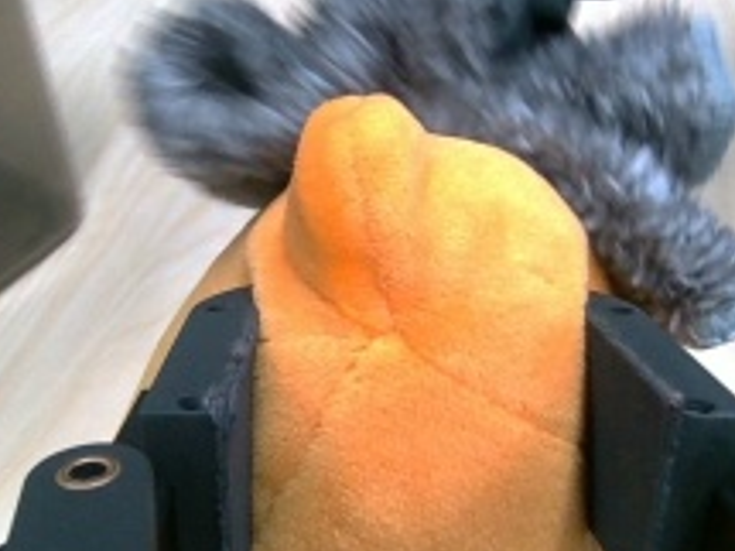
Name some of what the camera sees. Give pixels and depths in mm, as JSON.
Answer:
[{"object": "orange plush", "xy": [425, 398], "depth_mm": 85}]

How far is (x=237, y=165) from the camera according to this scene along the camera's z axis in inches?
4.33

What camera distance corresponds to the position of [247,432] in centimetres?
8.2

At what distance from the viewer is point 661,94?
0.380 ft

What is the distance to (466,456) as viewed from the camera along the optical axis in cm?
8.3

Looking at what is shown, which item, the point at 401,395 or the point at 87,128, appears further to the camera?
the point at 87,128

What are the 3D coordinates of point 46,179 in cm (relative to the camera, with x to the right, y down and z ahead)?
(-13.1, -3.9, 29.8)

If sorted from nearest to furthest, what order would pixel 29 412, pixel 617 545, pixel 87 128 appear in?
pixel 617 545 → pixel 29 412 → pixel 87 128

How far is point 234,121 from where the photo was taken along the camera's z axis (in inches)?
4.29

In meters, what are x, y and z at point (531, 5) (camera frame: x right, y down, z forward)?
(0.027, -0.044, 0.123)

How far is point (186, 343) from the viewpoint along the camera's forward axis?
8.3cm

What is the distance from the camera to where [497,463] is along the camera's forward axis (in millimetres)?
83

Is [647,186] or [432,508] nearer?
[432,508]

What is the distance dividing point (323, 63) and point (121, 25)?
0.40 metres

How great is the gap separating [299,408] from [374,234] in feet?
0.07

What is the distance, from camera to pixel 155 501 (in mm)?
62

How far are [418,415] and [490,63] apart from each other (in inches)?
2.29

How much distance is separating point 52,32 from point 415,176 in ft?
1.48
